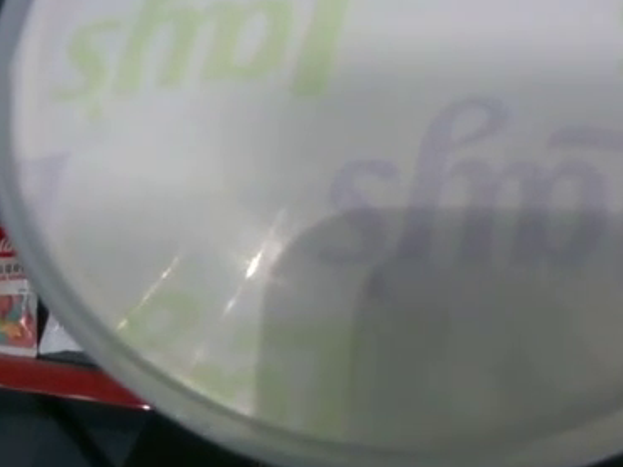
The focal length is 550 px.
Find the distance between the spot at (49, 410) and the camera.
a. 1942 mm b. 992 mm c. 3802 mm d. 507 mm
b
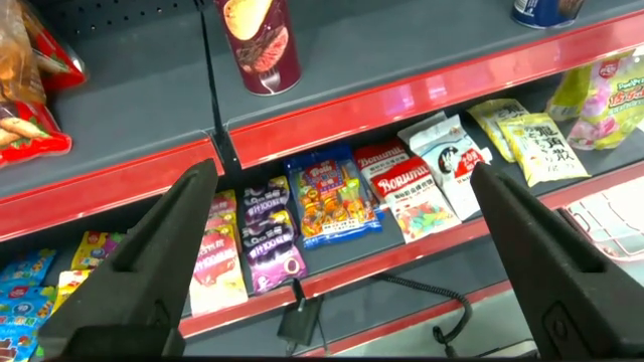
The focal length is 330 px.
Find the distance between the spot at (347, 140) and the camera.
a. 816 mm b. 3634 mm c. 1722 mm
a
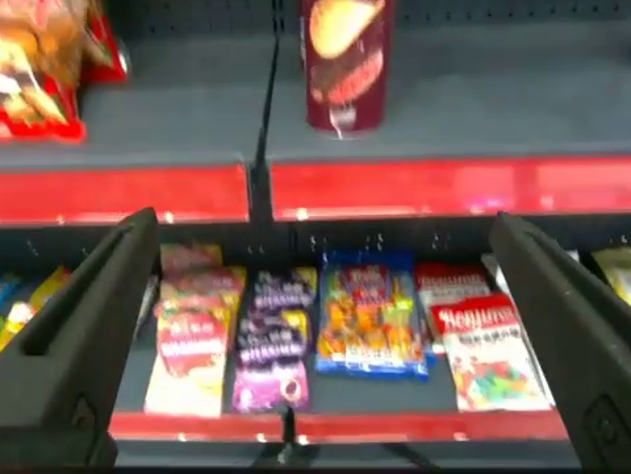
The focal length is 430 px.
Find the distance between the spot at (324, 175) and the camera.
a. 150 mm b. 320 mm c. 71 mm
b
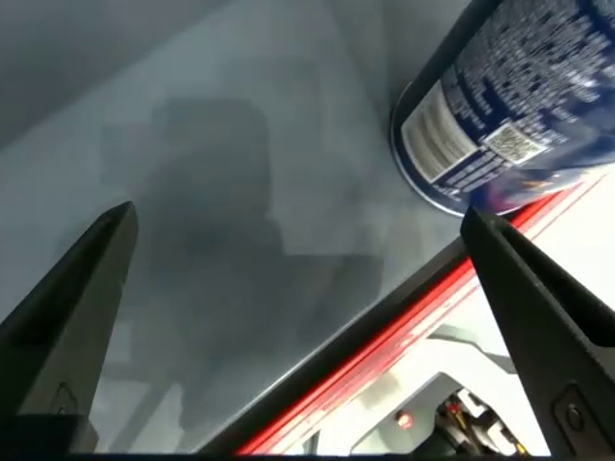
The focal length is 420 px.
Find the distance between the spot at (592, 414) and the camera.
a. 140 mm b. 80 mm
b
